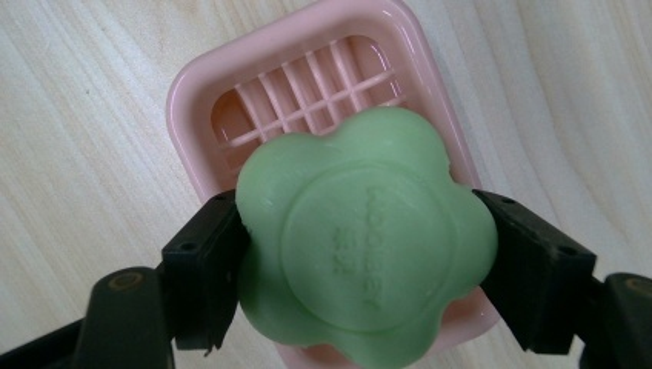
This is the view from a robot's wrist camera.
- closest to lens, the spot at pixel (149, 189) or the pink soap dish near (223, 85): the pink soap dish near (223, 85)
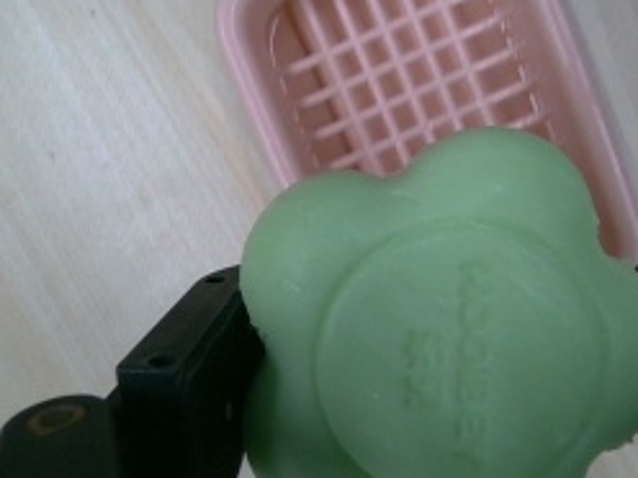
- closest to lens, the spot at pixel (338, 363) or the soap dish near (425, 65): the spot at pixel (338, 363)
